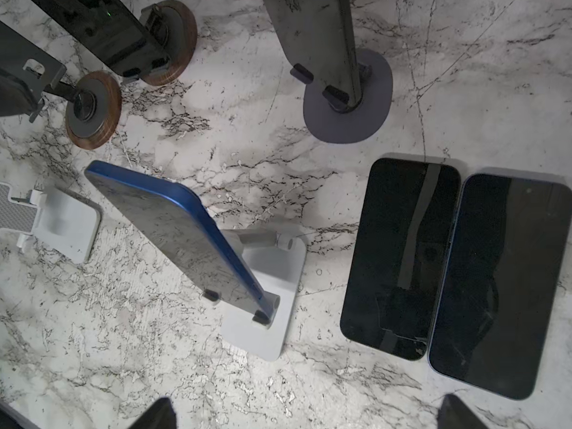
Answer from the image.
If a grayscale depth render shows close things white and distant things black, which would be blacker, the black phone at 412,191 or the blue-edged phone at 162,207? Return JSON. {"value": "the black phone"}
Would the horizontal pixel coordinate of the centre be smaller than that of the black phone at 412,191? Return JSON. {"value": "yes"}
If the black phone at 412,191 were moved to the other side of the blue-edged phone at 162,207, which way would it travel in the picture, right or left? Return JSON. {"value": "left"}
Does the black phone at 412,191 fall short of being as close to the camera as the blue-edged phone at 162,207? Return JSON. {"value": "yes"}
